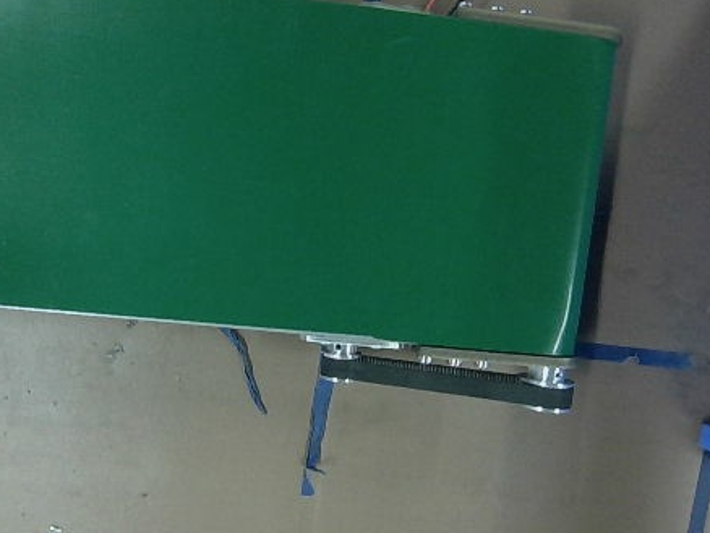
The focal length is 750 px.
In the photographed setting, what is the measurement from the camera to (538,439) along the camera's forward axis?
0.45 meters

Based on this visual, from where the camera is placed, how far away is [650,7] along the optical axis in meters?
0.43

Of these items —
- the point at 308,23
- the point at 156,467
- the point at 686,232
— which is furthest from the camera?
the point at 686,232

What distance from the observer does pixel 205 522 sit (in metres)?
0.42

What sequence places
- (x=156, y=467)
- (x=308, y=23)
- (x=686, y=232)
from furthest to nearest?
1. (x=686, y=232)
2. (x=156, y=467)
3. (x=308, y=23)

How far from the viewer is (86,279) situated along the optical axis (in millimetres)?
339

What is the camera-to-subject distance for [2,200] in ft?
1.09

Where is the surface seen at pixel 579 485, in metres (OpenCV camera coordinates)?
(0.134, 0.131, 0.450)

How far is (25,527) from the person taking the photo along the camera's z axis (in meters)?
0.41

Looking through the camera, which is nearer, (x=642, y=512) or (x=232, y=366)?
(x=232, y=366)

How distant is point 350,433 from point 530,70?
21.7 cm

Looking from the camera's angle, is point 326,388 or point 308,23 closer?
point 308,23

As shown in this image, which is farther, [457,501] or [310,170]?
[457,501]

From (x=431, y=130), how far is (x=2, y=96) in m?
0.19

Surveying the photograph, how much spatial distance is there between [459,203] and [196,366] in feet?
0.56

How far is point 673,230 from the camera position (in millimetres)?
446

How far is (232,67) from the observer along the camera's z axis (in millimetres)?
343

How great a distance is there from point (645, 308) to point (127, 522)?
324 millimetres

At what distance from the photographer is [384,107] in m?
0.35

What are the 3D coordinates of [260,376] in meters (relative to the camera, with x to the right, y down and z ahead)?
(-0.054, 0.062, 0.422)

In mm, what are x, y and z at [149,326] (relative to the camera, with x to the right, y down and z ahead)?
(-114, 33, 413)

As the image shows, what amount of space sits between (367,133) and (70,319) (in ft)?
0.63

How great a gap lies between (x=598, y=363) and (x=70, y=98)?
1.051 feet
